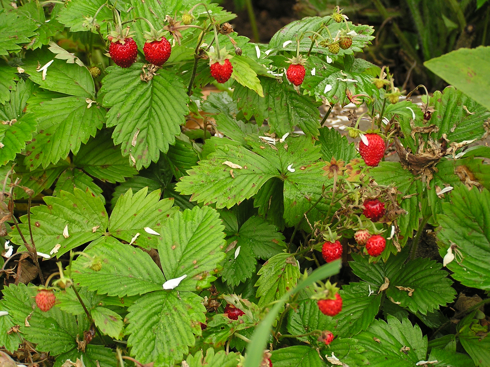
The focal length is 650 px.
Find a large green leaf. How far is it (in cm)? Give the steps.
Pixel: (143, 111)
Opposite edges: (133, 64), (156, 160)
Size in pixels = sqrt((156 - 133)**2 + (160 - 64)**2) = 99 px
Real size ~ 4.2 cm
Distance from the camera = focal length * real size / size in pixels = 650 * 4.2 / 99 = 27.6 cm
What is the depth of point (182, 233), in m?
0.254
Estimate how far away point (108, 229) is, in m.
0.272
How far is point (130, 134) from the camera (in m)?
0.272
